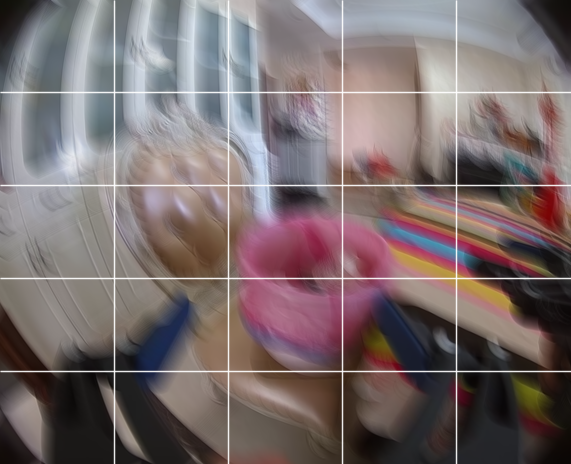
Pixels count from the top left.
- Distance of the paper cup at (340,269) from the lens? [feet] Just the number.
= 1.2
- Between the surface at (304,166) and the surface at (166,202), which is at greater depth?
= surface at (304,166)
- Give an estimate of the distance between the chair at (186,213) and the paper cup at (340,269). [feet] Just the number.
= 1.3
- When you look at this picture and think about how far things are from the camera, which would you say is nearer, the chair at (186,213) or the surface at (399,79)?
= chair at (186,213)
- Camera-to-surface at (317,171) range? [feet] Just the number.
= 10.5
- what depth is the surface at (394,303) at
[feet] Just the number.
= 0.3
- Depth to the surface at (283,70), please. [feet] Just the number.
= 9.8
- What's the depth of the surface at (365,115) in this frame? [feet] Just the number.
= 11.7
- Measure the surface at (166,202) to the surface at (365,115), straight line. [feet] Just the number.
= 13.8
